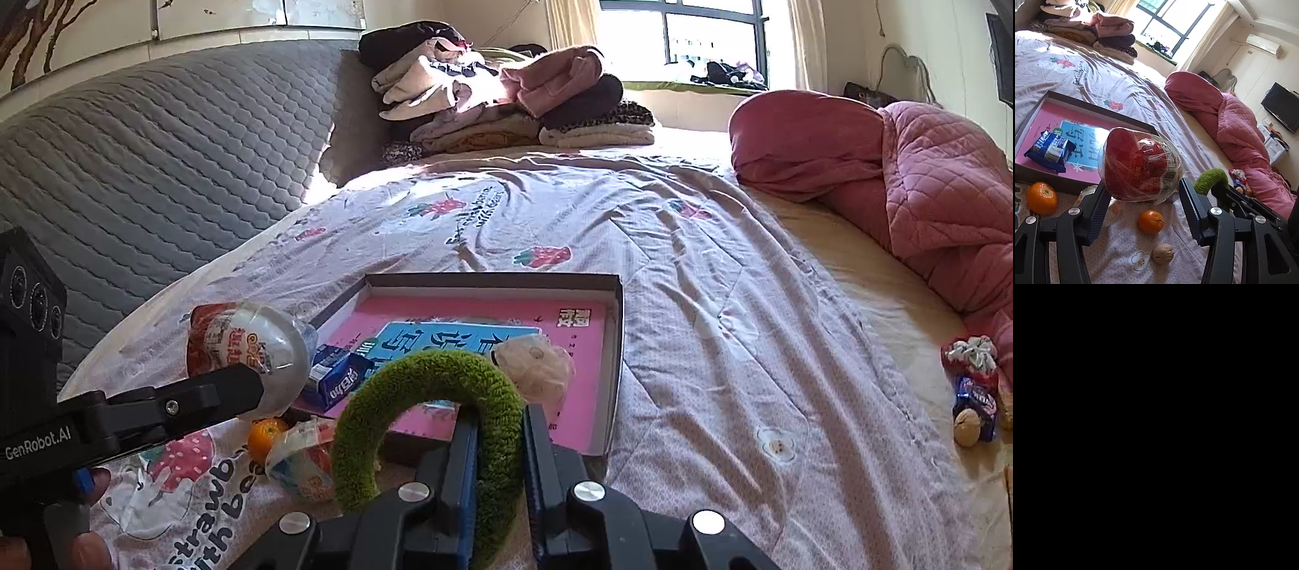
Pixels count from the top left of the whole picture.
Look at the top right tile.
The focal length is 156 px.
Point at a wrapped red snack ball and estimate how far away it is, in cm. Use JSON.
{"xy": [1140, 166], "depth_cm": 9.2}
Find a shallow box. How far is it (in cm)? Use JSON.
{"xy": [1023, 131], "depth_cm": 19.4}
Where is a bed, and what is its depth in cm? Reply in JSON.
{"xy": [1124, 81], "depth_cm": 68.5}
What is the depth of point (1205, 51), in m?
2.63
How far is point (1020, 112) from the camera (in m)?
0.23
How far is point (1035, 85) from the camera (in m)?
0.30
